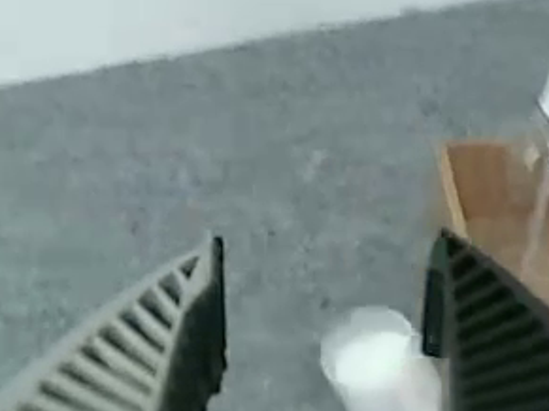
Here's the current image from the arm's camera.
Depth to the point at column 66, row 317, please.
Depth: 39.2 cm.
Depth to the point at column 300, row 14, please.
Depth: 53.4 cm.
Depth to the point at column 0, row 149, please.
Depth: 45.8 cm.
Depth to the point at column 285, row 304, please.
Depth: 38.7 cm.
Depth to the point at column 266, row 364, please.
Depth: 36.8 cm.
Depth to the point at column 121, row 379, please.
Depth: 9.9 cm.
